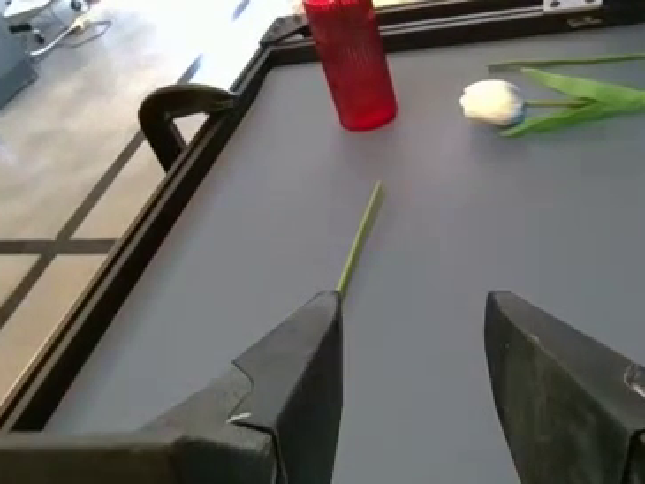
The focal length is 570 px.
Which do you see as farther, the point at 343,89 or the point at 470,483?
the point at 343,89

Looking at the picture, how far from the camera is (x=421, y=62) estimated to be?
0.539 meters

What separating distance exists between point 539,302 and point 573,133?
6.20 inches

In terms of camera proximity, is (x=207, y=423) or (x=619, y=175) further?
(x=619, y=175)

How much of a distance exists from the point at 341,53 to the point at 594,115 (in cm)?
19.6

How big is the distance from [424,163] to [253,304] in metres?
0.165

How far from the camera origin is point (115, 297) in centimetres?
41.2

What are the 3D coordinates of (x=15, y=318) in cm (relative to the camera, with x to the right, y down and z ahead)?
(-92.8, 23.1, 180.0)

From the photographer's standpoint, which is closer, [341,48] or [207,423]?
[207,423]

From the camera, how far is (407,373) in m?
0.308

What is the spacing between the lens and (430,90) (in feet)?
1.637

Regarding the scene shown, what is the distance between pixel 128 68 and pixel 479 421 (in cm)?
310.4

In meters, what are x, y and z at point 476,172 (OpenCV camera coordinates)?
(0.111, -0.050, 0.404)

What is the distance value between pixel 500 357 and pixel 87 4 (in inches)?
175.28

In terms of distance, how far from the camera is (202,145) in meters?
0.516

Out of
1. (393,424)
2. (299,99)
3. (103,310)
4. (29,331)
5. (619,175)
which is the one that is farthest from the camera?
(29,331)

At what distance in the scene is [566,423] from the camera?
7.1 cm

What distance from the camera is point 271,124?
20.98 inches

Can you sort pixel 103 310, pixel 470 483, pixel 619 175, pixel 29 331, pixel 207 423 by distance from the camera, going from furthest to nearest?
pixel 29 331 → pixel 103 310 → pixel 619 175 → pixel 470 483 → pixel 207 423

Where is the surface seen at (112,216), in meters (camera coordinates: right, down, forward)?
(-0.734, -0.092, 2.057)

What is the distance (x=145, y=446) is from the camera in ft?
0.120

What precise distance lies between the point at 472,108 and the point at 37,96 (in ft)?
10.430

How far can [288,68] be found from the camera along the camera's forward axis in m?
0.608
